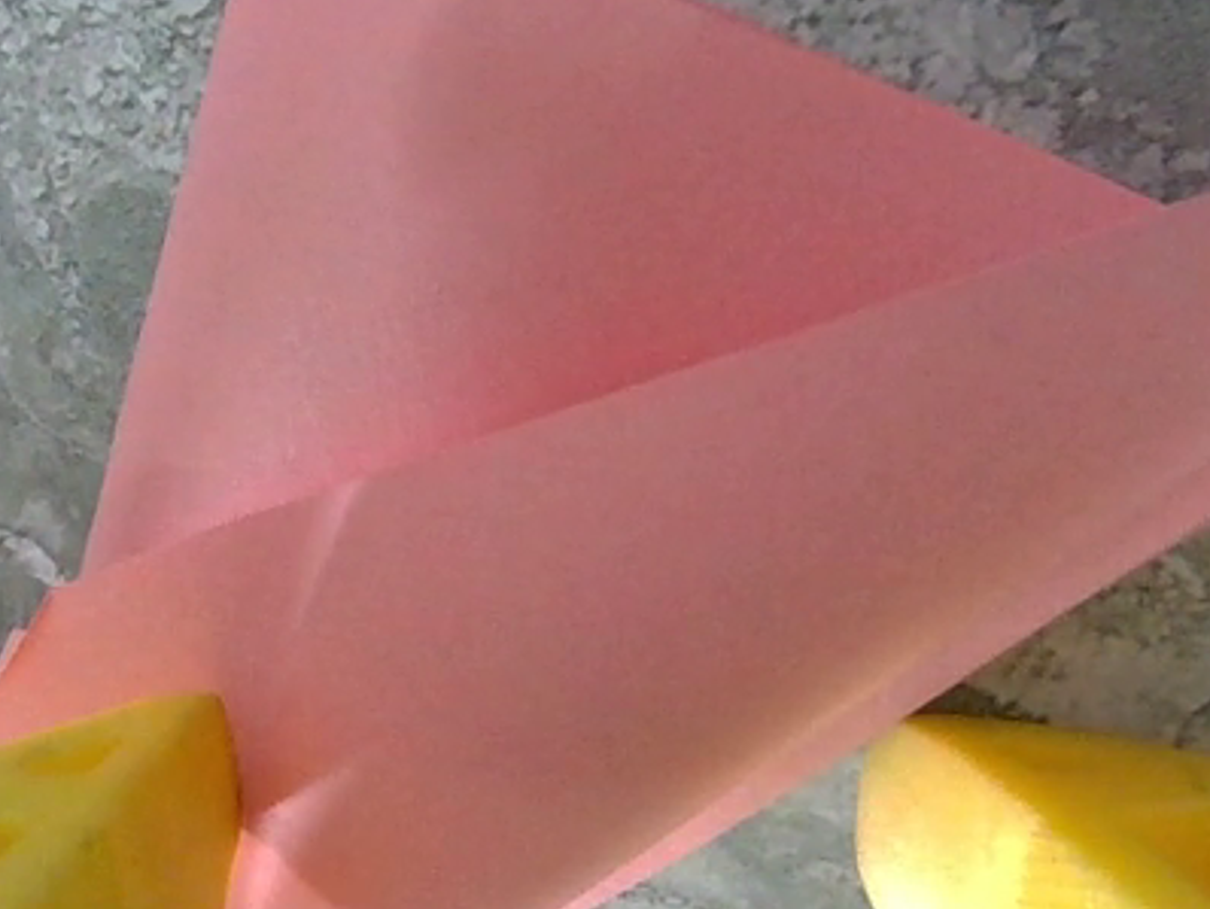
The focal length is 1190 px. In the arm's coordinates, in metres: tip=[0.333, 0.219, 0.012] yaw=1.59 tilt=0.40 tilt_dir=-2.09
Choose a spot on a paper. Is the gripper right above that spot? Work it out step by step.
Paper: pixel (597, 481)
Going straight down, the gripper lands at: (582, 745)
Error right in the image ≈ 0.003 m
Error up in the image ≈ 0.024 m
Image right, in the arm's axes = (cos(yaw), sin(yaw)) = (cos(1.59), sin(1.59)) = (-0.019, 1.000)
Image up, in the arm's axes = (-sin(yaw), cos(yaw)) = (-1.000, -0.019)
Move = error right * image right + error up * image up = 0.003 * (-0.019, 1.000) + 0.024 * (-1.000, -0.019) = (-0.024, 0.003) m
New position = tip + move = (0.333, 0.219) + (-0.024, 0.003) = (0.309, 0.222) m
Length of the move = sqrt((-0.024)^2 + 0.003^2) = 0.024 m
Lined up (within 0.02 m)? 0.024 >= 0.02, so no
